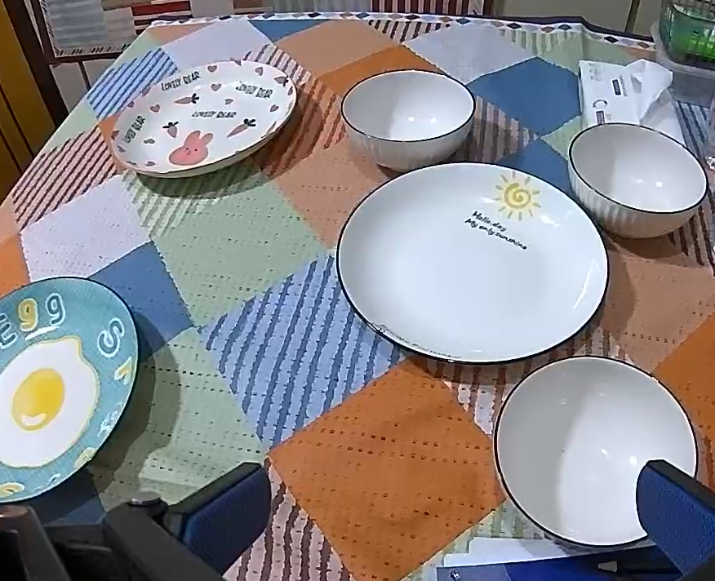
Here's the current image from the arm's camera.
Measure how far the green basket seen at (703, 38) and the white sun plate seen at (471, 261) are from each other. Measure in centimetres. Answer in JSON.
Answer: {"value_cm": 38.5}
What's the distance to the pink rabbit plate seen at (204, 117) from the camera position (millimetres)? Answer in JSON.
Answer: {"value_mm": 636}
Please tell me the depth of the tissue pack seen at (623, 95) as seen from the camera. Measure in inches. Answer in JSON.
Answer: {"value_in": 20.6}
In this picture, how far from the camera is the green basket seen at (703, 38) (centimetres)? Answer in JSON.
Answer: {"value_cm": 54.7}
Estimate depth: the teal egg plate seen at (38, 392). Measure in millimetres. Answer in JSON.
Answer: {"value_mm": 427}
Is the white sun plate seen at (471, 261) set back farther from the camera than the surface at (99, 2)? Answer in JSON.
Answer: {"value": false}
